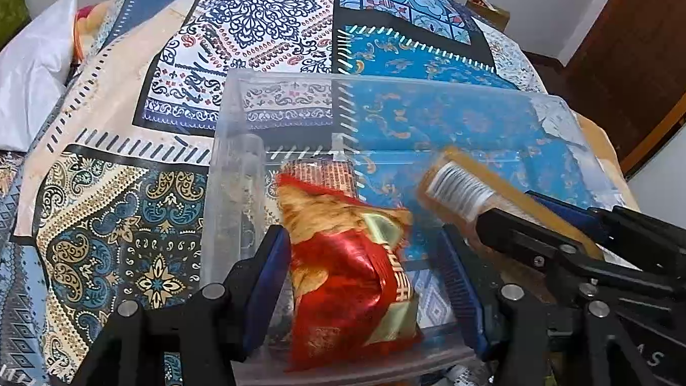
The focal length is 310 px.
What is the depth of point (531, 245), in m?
0.109
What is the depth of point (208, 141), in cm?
22.3
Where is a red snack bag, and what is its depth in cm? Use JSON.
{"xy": [354, 296], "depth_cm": 11.5}
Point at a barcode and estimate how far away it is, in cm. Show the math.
Location: (452, 187)
Edges: (448, 208), (471, 174)
Size in pixels = sqrt((471 - 448)**2 + (208 - 174)**2) = 41 px
Physical size ~ 2.2 cm
Distance from the camera = focal length * physical size / size in pixels = 310 * 2.2 / 41 = 16.6 cm
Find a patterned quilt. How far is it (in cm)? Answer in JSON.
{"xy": [225, 9], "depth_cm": 27.2}
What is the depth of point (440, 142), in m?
0.259
